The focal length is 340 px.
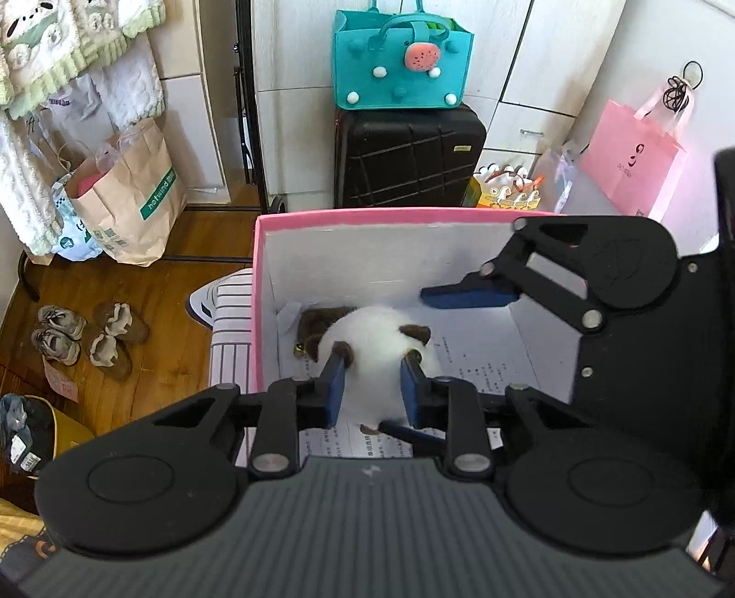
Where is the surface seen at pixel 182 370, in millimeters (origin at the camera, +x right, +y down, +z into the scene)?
(-523, 243, 835)

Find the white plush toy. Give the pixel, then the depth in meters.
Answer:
(382, 349), 0.155 meters

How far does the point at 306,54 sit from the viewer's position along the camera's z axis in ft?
2.26

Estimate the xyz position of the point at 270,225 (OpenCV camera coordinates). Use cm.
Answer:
(-5.2, -3.0, 17.2)

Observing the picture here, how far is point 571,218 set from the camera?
0.416 feet

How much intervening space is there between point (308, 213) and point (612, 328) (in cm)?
14.8

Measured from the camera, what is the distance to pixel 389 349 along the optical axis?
0.16 m

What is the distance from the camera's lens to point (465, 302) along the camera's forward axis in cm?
16.8

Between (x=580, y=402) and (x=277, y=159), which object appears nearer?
(x=580, y=402)

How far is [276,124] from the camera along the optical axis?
84.3 cm

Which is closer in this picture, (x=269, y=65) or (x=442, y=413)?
(x=442, y=413)

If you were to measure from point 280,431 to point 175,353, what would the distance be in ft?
3.16

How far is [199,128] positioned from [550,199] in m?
1.20

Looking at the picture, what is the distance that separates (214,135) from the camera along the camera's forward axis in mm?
933

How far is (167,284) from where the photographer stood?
963mm

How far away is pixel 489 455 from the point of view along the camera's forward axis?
0.200ft

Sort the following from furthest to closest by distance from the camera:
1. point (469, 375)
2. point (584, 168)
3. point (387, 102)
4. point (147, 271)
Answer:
point (147, 271) > point (584, 168) > point (387, 102) > point (469, 375)

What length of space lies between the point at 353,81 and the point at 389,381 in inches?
25.61

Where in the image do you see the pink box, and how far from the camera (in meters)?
(321, 215), 0.176 meters
